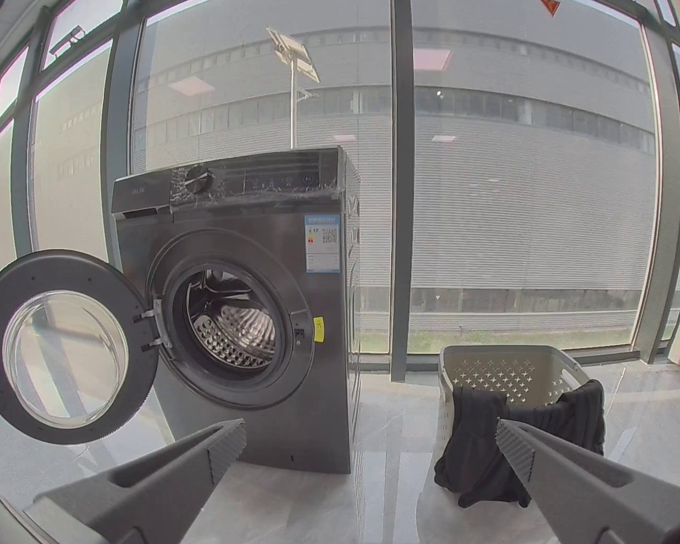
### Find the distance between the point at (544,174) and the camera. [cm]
97.5

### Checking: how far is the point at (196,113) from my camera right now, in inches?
45.2

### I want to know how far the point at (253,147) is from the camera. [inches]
45.1

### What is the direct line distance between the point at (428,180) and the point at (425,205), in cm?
10.7

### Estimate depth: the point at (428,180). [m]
1.069

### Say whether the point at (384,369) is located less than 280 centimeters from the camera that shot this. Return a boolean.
true

